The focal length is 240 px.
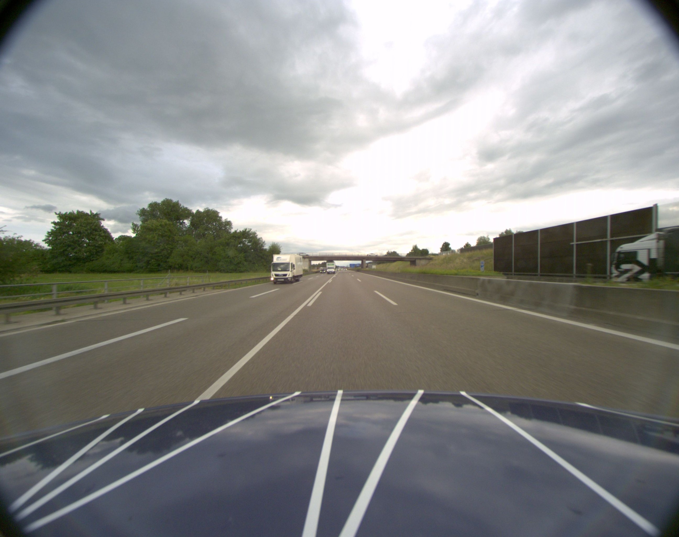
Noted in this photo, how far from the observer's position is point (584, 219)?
1061 inches

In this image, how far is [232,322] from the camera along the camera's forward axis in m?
7.92

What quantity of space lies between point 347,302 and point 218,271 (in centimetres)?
6960

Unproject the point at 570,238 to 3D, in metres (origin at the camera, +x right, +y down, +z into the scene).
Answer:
(27.63, -3.89, 28.65)

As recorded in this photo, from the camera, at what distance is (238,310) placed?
10097 millimetres

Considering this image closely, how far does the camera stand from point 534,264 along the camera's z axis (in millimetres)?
34059

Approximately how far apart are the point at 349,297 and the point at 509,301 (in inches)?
294

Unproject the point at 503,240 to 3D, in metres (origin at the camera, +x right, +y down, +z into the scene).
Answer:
(27.72, -5.20, 40.52)

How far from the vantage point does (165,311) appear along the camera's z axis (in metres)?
10.4

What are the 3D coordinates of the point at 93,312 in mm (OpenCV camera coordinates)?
(-10376, 1748, 10013)

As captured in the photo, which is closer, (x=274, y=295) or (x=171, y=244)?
(x=274, y=295)

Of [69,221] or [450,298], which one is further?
[69,221]

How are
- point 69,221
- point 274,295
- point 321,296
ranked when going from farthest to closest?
point 69,221 > point 274,295 > point 321,296

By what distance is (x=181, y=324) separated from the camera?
7810 mm

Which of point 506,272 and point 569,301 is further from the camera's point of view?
point 506,272

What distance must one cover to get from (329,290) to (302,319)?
10.0m

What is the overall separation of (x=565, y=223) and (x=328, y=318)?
3586 centimetres

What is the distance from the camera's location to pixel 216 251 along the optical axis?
72532 millimetres

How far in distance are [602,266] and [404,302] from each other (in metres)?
28.5

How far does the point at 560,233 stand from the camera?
2985cm

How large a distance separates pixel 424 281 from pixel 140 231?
87.0 meters

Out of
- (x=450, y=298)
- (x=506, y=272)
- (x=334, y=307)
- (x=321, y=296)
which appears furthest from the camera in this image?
(x=506, y=272)

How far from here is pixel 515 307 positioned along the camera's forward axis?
8.84 m
